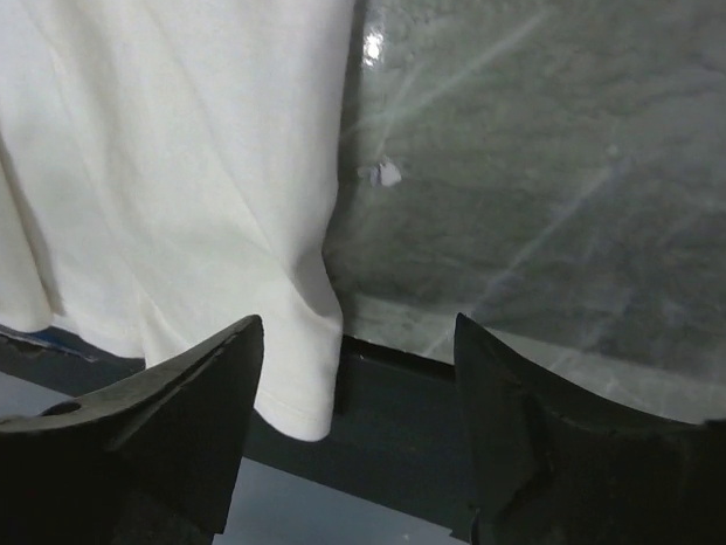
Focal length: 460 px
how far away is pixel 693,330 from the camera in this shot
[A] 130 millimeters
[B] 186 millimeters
[A]
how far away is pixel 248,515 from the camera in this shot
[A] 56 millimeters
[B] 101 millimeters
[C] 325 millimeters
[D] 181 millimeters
[C]
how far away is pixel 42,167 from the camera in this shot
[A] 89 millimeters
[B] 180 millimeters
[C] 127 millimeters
[B]
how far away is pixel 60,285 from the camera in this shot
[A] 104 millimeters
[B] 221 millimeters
[B]
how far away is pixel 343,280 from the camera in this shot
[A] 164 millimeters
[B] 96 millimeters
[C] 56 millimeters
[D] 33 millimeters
[A]
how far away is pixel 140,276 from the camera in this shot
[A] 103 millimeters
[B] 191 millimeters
[B]
